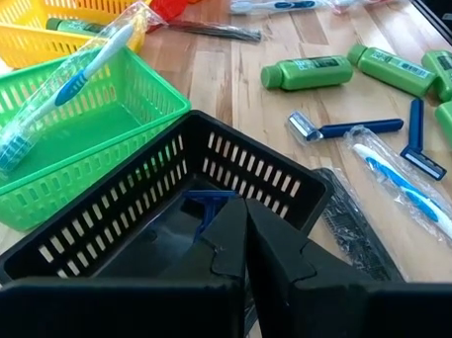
Estimate the physical length of the green Pert shampoo bottle at 298,74 from the picture. Measure in cm.
=> around 10.3 cm
Tell me the distance from the viewpoint to the green basket at 127,105. Measure in cm.
=> around 31.0 cm
I'd like to know the width of the green Pert shampoo bottle at 298,74. Measure in cm.
=> around 3.1 cm
